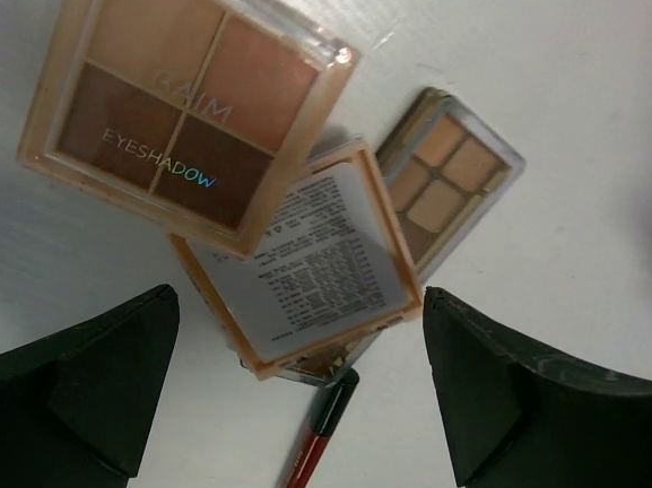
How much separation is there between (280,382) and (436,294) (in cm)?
10.7

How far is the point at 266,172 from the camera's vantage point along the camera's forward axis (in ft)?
0.42

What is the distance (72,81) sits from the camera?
110mm

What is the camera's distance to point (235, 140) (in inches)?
4.78

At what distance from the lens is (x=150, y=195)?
12.4cm

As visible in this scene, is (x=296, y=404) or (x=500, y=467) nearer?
(x=500, y=467)

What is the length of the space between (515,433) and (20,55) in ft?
0.47

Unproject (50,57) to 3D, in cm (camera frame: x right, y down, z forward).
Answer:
(-6.8, -4.6, 10.7)

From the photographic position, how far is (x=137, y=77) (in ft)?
0.36

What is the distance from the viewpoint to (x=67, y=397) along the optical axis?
83 mm

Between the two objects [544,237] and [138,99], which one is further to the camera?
[544,237]

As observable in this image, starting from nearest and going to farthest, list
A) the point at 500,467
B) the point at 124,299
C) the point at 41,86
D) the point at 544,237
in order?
the point at 500,467
the point at 41,86
the point at 124,299
the point at 544,237

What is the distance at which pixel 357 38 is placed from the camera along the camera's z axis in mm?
137

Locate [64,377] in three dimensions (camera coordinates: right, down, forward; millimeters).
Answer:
(-50, 25, 82)

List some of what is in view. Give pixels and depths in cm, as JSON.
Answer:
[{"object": "dark red stick", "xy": [318, 438], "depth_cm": 23.3}, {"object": "printed label", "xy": [302, 259], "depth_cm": 14.8}]

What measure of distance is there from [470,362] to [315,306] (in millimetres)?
66

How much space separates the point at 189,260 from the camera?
14.3 centimetres
